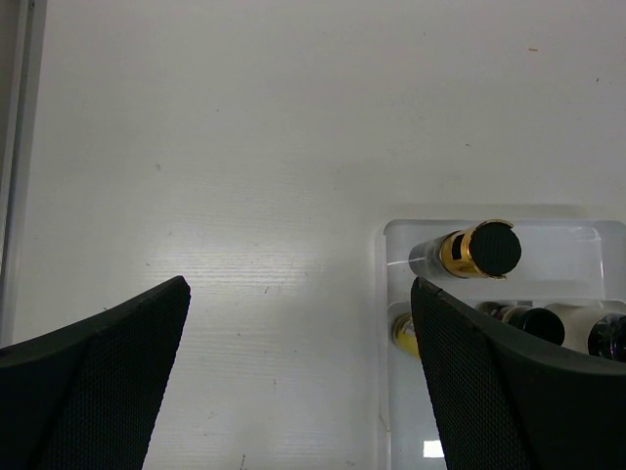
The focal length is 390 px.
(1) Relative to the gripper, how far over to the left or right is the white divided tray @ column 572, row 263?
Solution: 30.7 cm to the right
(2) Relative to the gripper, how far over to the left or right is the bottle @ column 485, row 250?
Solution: 12.8 cm to the right
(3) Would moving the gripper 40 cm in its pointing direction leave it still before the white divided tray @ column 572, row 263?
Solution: Nope
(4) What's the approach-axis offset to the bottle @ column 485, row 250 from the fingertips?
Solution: 8.6 cm
